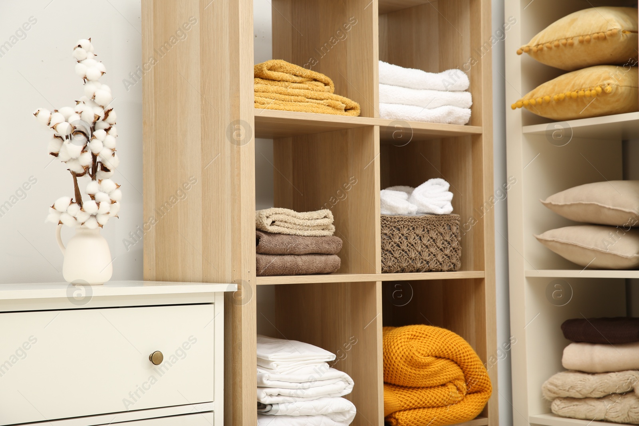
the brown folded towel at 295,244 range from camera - 256.5 centimeters
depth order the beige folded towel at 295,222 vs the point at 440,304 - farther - The point at 440,304
